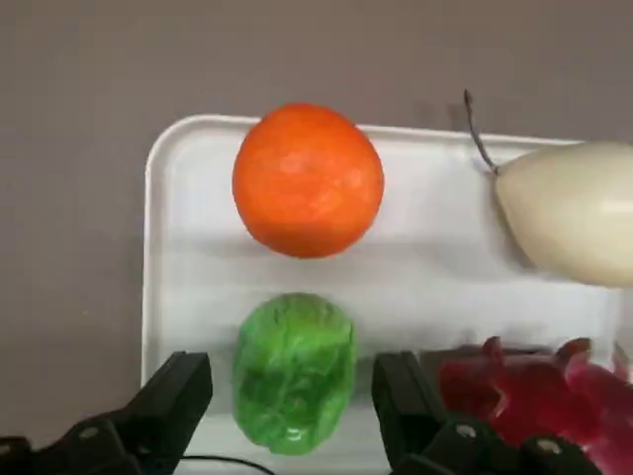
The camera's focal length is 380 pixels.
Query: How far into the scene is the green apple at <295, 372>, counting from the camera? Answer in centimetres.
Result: Depth: 16.7 centimeters.
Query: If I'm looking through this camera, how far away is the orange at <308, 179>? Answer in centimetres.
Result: Roughly 15.9 centimeters.
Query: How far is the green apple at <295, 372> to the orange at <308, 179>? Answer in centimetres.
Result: About 8.4 centimeters, straight-line.
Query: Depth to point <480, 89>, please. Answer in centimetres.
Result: The camera is 23.8 centimeters from point <480, 89>.
